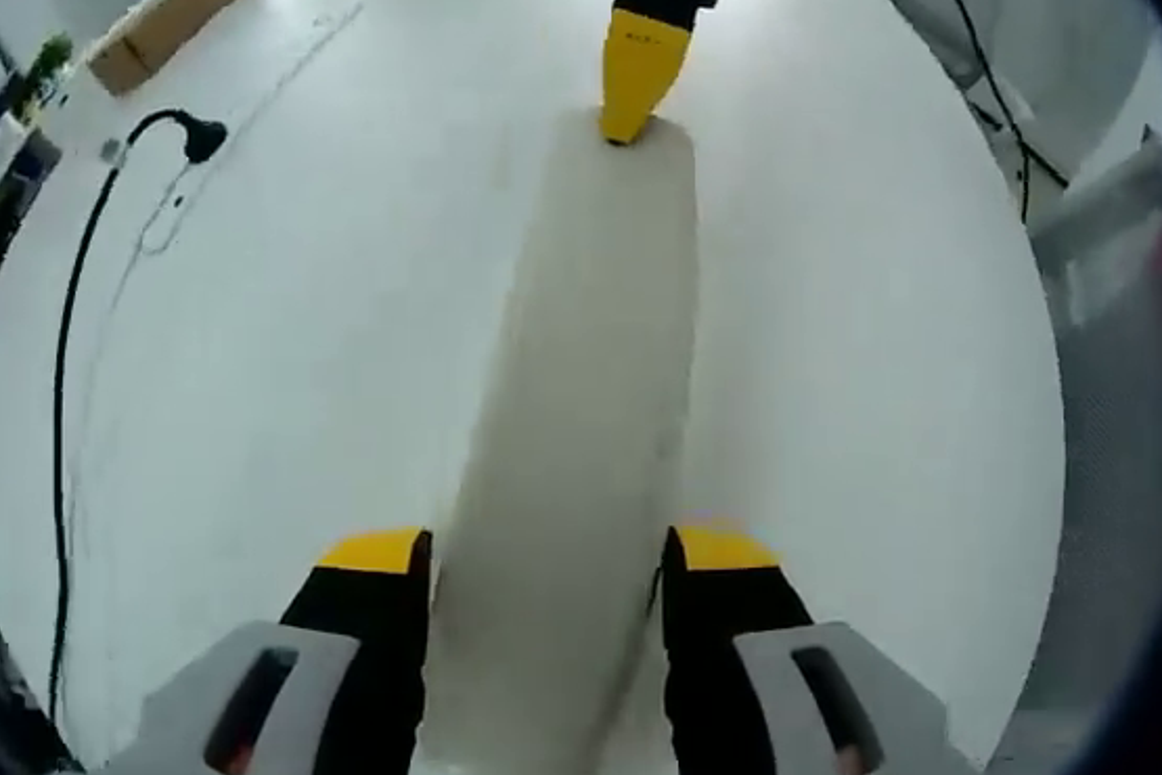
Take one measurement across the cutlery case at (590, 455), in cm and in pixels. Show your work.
Physical size ~ 5.2 cm
Edges: (472, 429), (672, 474)
Size in pixels = sqrt((672 - 472)**2 + (474 - 429)**2) = 205 px
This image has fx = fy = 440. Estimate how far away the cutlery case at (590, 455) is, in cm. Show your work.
Depth = focal length * physical size / size in pixels = 440 * 5.2 / 205 = 11.2 cm
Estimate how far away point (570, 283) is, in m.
0.13
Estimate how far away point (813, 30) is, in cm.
27.3
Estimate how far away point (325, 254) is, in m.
0.18
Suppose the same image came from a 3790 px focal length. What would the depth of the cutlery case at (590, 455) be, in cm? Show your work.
Depth = focal length * physical size / size in pixels = 3790 * 5.2 / 205 = 96.1 cm
